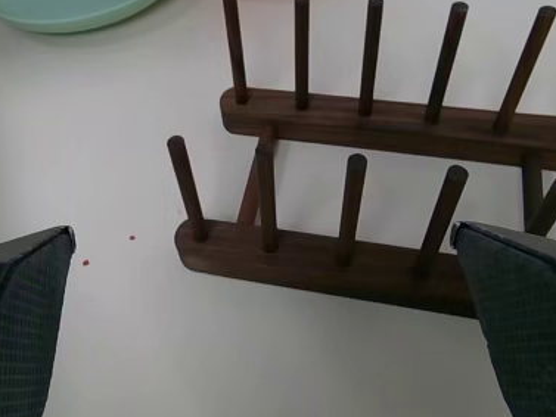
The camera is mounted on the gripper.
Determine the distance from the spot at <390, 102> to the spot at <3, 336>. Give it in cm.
30.0 cm
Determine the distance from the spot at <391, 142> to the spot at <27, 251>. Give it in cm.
27.6 cm
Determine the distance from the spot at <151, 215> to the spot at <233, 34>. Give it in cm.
10.8 cm
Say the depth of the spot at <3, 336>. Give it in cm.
6.9 cm
